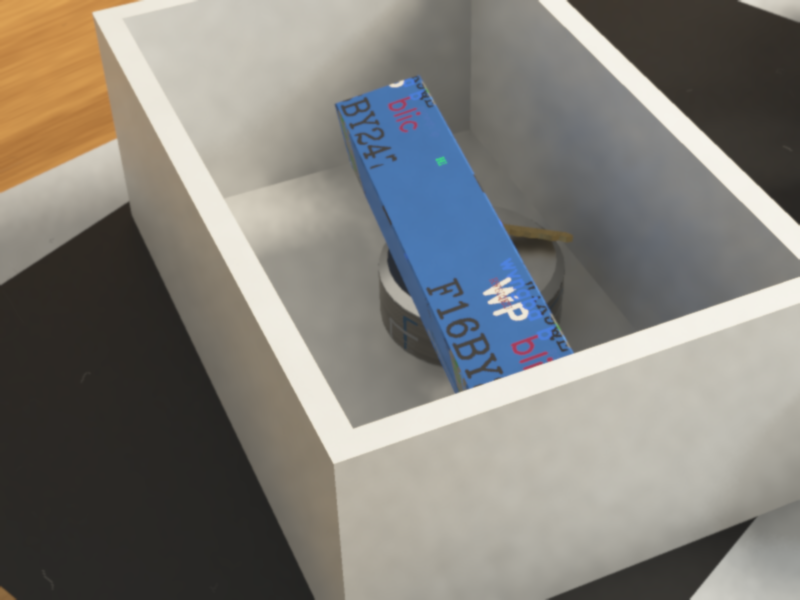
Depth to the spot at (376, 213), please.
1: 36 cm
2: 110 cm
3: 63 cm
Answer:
3
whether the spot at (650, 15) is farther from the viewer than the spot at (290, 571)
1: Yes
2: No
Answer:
1
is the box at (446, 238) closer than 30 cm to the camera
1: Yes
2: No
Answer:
2
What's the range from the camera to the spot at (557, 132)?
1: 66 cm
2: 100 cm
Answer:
1
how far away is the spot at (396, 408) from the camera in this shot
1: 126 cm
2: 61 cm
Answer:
2
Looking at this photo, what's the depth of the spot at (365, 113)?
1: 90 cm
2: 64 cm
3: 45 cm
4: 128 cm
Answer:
2
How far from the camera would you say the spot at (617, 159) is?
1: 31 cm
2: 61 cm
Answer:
2
